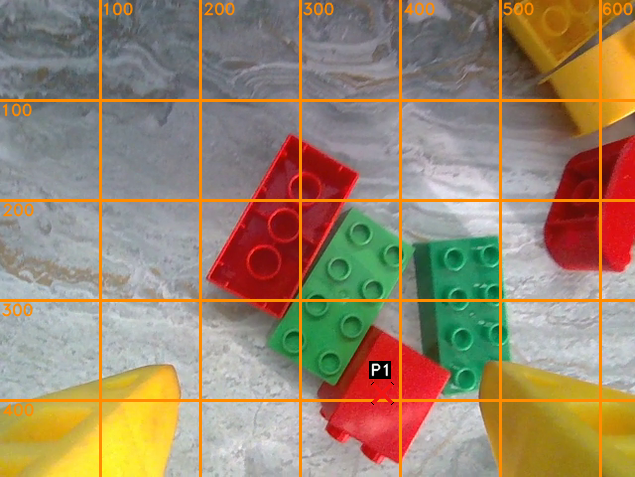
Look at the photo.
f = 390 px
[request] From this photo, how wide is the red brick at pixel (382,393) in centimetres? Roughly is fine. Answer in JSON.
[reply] {"estimate_cm": 3}
